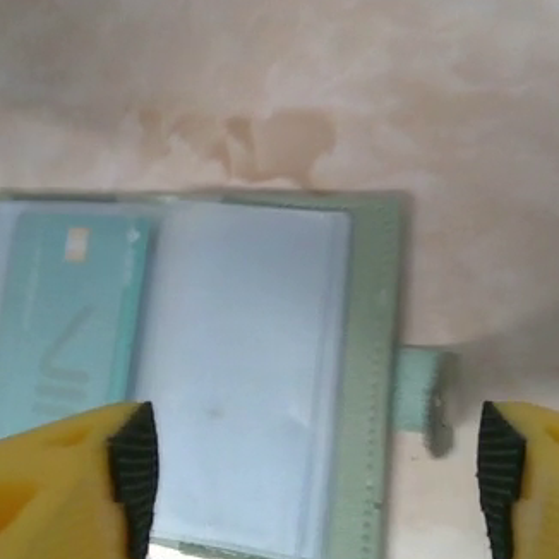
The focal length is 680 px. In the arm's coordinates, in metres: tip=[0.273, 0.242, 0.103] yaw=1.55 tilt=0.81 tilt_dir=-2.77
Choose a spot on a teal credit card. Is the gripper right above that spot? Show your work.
Teal credit card: pixel (69, 309)
Spot straight below the gripper: (451, 407)
Offset right in the image ≈ -0.121 m
Offset up in the image ≈ 0.029 m
Image right, in the arm's axes = (cos(yaw), sin(yaw)) = (cos(1.55), sin(1.55)) = (0.021, 1.000)
Image up, in the arm's axes = (-sin(yaw), cos(yaw)) = (-1.000, 0.021)
Move = offset right · image right + offset up · image up = -0.121 · (0.021, 1.000) + 0.029 · (-1.000, 0.021) = (-0.032, -0.120) m
Goal = tip + move = (0.273, 0.242) + (-0.032, -0.120) = (0.241, 0.122) m
Distance to move = √((-0.032)² + (-0.120)²) = 0.124 m
Lined up (within 0.02 m)? 0.124 ≥ 0.02, so no
